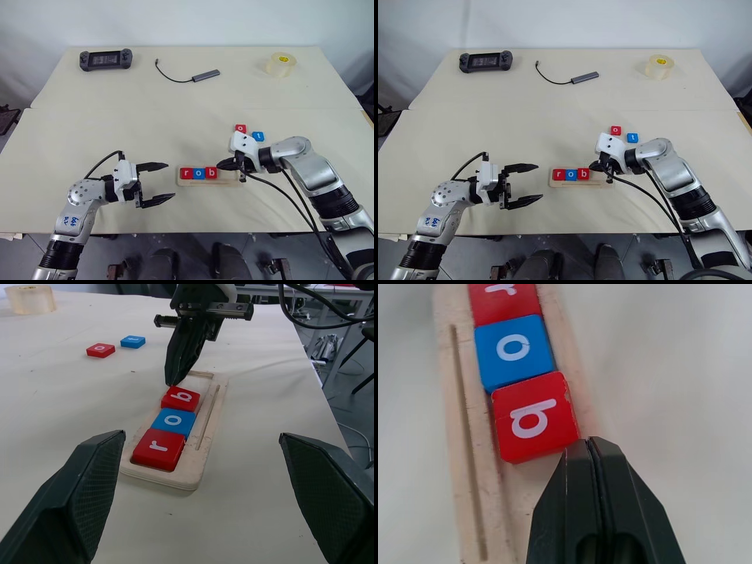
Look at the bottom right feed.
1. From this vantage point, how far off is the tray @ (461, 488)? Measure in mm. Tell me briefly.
The depth of the tray @ (461, 488) is 108mm.
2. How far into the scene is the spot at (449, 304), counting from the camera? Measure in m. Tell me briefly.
The camera sees the spot at (449, 304) at a depth of 0.14m.
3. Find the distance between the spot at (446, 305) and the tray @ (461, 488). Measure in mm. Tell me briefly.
The spot at (446, 305) and the tray @ (461, 488) sit about 93mm from each other.
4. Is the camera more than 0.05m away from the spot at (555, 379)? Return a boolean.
true
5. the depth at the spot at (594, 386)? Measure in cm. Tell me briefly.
In this image, the depth of the spot at (594, 386) is roughly 12cm.
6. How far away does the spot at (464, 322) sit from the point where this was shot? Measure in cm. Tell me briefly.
Seen from the camera, the spot at (464, 322) lies at a depth of 13cm.
